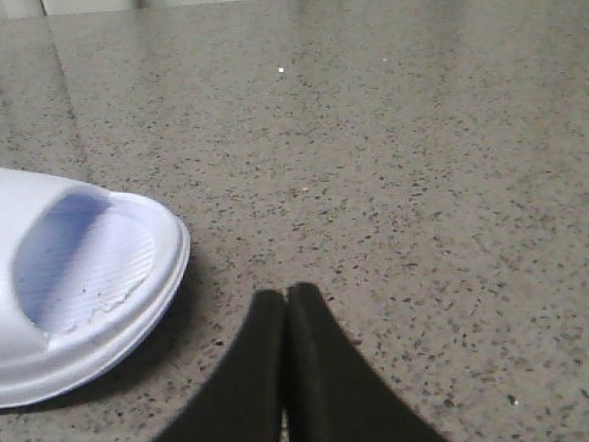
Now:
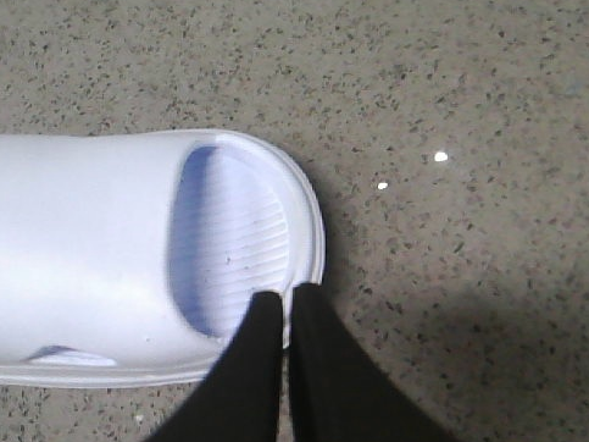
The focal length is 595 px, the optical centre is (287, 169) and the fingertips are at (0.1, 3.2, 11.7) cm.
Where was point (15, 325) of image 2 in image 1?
out of view
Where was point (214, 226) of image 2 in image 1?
[80, 268]
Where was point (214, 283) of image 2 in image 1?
[60, 309]
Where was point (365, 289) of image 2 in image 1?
[217, 342]
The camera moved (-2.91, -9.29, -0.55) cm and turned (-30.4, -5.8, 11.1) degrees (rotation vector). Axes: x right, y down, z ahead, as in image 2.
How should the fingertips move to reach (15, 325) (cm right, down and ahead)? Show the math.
In image 1: out of view, so can't triangulate
Depth by eye ≈ 19.2 cm
Right of the camera = (x − centre x) × depth ÷ focal length = (15 − 287) × 19.2 ÷ 595 = -8.8 cm
Down from the camera = (y − centre y) × depth ÷ focal length = (325 − 169) × 19.2 ÷ 595 = 5.0 cm
Offset = (right, down, depth) − fingertips = (-8.8, 5.0, 19.2) − (0.1, 3.2, 11.7) = (-8.9, 1.8, 7.5) cm
Would closing now pinch that exact spot? no
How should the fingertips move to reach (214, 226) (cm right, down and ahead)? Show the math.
In image 1: (80, 268)
Lens distortion: small
Corrected for the turn = (80, 268) rotated by (30.4, 5.8, -11.1) degrees = (131, -21)
Disparity in y = -21 − 226 = -247 px
Pixels from centre = -21 − 169 = -190 px
Depth = (focal length × move down − pixels from centre × move ahead) ÷ disparity = (595 × (-9.29) − (-190) × (-0.55)) ÷ (-247) = (-5527.55 − 104.5) ÷ (-247) = -5632.05 ÷ (-247) = 22.8 cm
Right of the camera = (x − centre x) × depth ÷ focal length = (214 − 287) × 22.8 ÷ 595 = -2.8 cm
Down from the camera = (y − centre y) × depth ÷ focal length = (226 − 169) × 22.8 ÷ 595 = 2.2 cm
Offset = (right, down, depth) − fingertips = (-2.8, 2.2, 22.8) − (0.1, 3.2, 11.7) = (-2.9, -1.0, 11.1) cm
Would closing now pinch that exact spot? no
